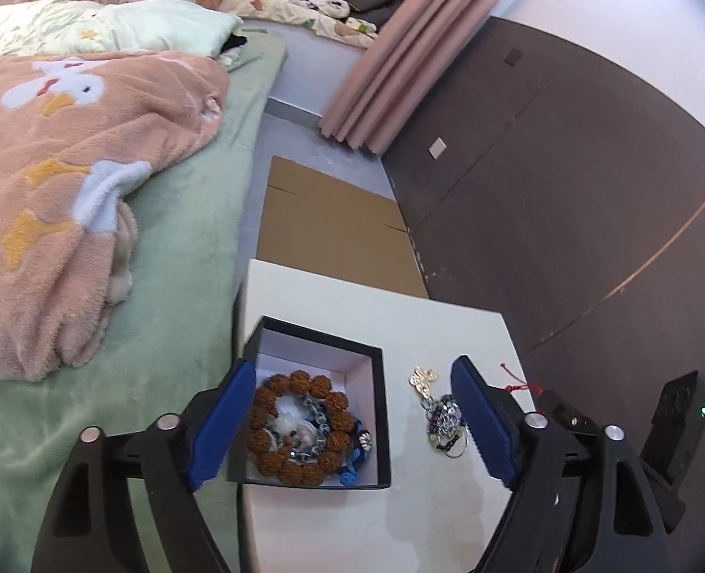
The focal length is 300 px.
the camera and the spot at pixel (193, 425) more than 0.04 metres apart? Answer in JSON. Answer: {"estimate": true}
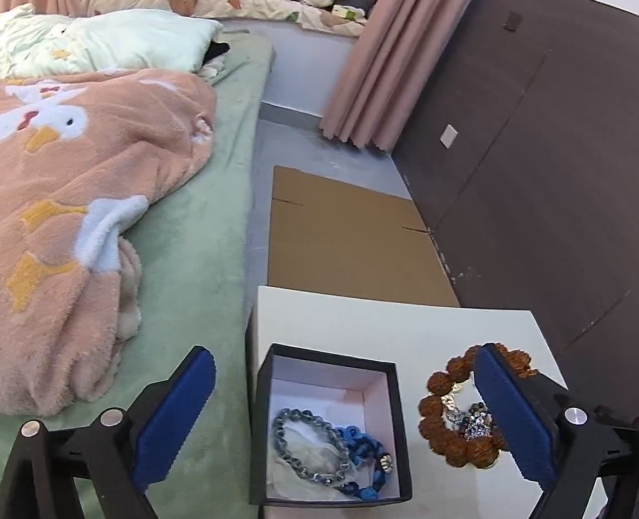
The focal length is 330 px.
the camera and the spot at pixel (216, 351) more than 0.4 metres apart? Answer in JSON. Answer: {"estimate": false}
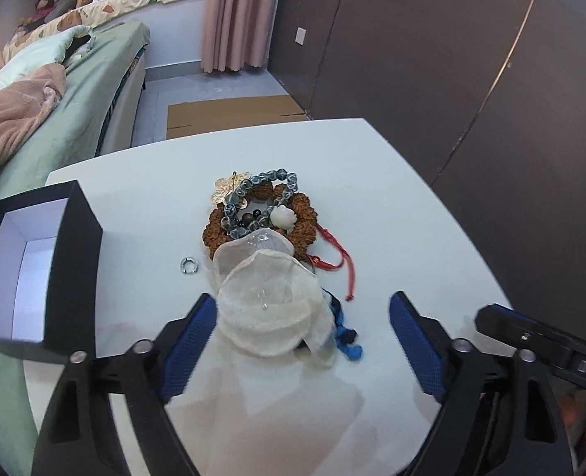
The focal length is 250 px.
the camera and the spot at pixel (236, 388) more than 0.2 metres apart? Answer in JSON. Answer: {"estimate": false}
